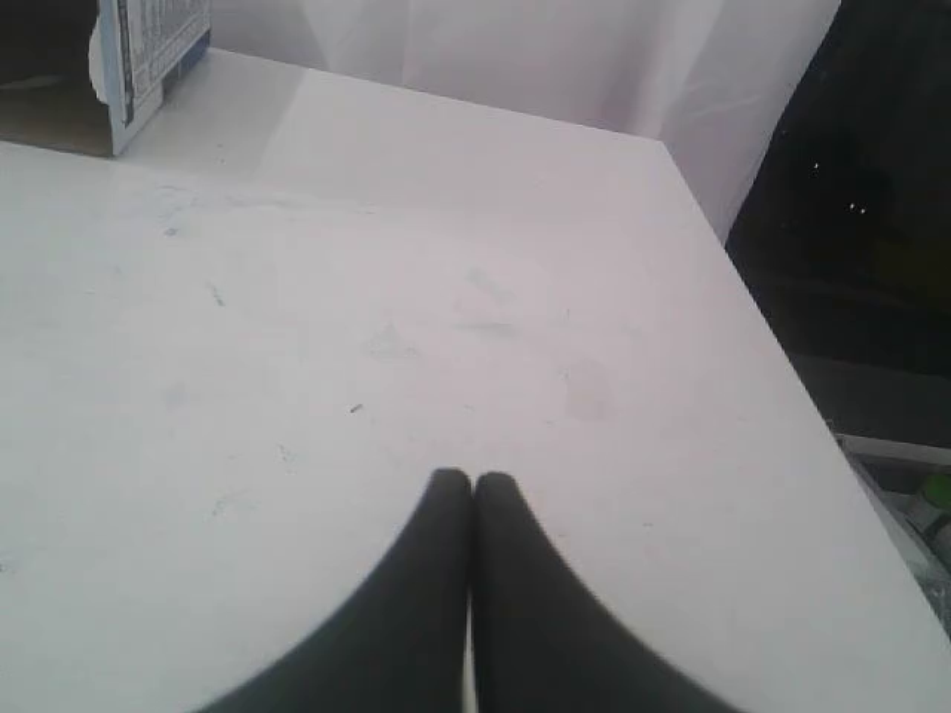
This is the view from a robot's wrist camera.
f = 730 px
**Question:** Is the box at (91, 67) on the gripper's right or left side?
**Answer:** left

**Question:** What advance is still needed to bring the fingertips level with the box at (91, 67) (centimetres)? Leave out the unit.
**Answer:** 36.7

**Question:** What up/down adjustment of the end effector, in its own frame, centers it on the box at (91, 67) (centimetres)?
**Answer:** up by 6.3

